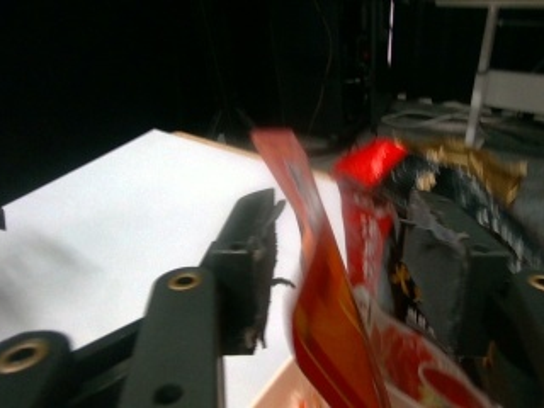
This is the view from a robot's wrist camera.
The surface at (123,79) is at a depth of 143.1 cm.
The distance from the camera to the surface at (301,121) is 174.9 cm.
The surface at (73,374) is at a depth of 6.0 cm.
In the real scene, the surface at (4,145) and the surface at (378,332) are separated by 128.5 cm, point to point.
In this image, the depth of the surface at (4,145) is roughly 116.6 cm.
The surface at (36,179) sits 125.9 cm from the camera.
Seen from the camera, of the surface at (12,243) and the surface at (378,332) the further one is the surface at (12,243).
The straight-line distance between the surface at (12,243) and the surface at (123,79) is 104.1 cm.
